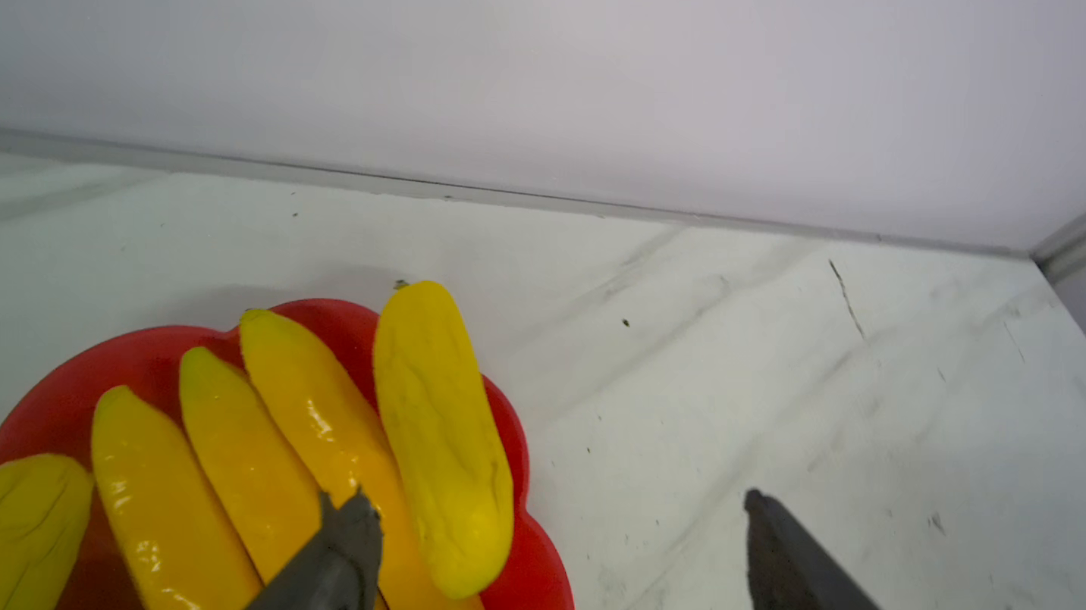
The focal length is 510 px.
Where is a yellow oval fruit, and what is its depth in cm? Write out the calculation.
Position in the image: (437, 418)
Endpoints: (394, 454), (495, 423)
Apparent size = sqrt((495 - 394)^2 + (454 - 423)^2) = 106 px
Real size ≈ 4.3 cm
Depth = focal length * real size / apparent size = 510 * 4.3 / 106 = 20.7 cm
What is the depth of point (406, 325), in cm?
22.6
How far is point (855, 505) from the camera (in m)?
0.33
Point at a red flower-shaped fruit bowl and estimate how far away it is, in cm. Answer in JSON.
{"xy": [48, 424], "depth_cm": 20.6}
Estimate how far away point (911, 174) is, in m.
0.47
